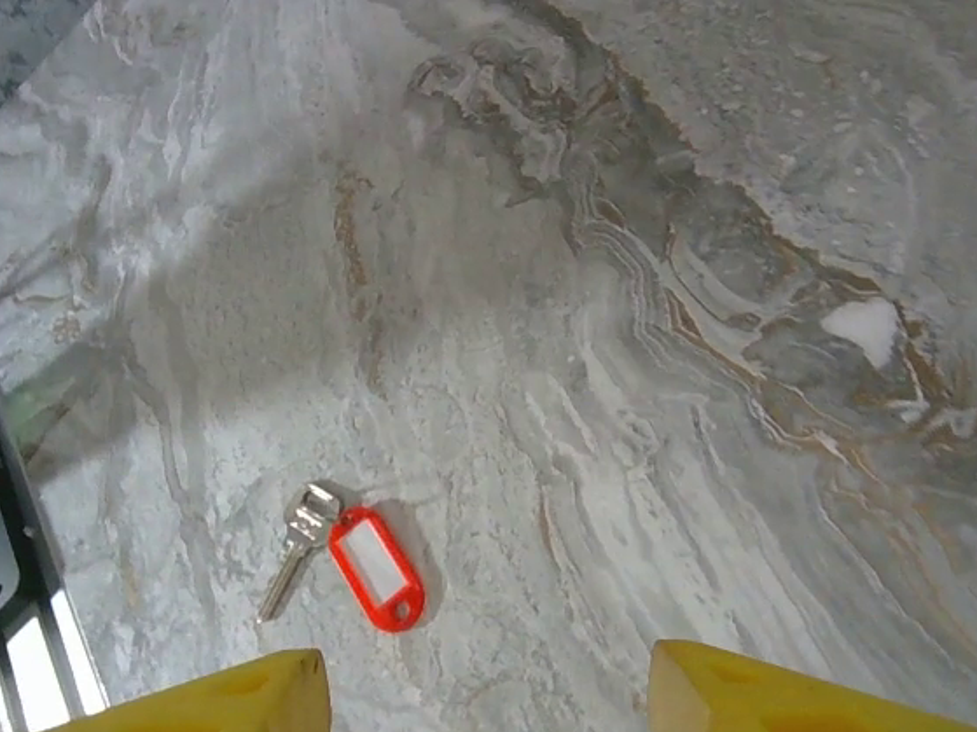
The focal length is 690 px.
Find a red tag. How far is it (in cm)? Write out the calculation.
Position in the image: (371, 559)
Endpoints: (350, 585), (403, 554)
Apparent size = √((403 − 350)² + (585 − 554)²) = 61 px
True size ≈ 2.2 cm
Depth = focal length × true size / apparent size = 690 × 2.2 / 61 = 24.9 cm
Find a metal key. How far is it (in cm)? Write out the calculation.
Position in the image: (310, 516)
Endpoints: (257, 617), (325, 489)
Apparent size = √((325 − 257)² + (617 − 489)²) = 145 px
True size ≈ 5.3 cm
Depth = focal length × true size / apparent size = 690 × 5.3 / 145 = 25.2 cm
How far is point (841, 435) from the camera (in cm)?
19.2
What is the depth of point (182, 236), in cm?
34.4
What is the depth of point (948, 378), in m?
0.18
